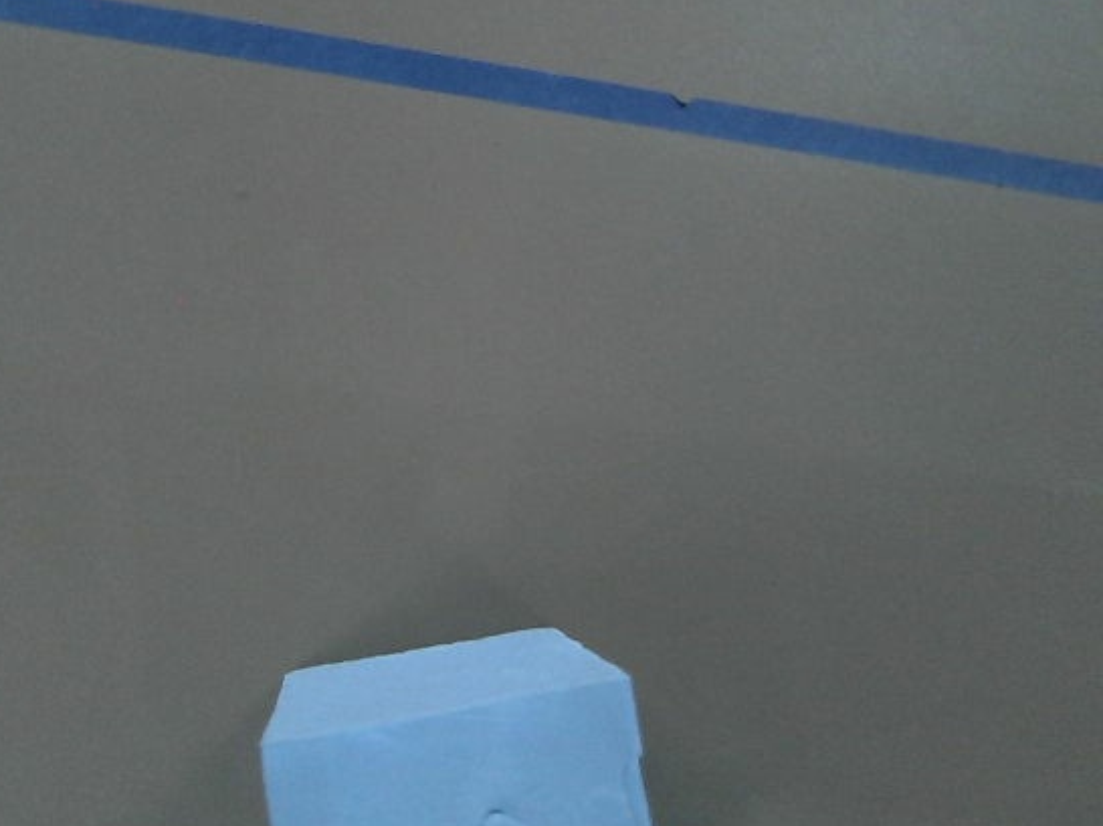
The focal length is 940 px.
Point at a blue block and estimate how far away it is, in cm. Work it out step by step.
Location: (489, 744)
Edge pixels: (263, 739), (639, 739)
Span in pixels = 639 − 263 = 376 px
Physical span ≈ 6.1 cm
Depth = focal length × physical span ÷ span in pixels = 940 × 6.1 ÷ 376 = 15.2 cm
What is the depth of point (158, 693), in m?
0.20
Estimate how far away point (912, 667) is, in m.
0.23
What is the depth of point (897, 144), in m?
0.24
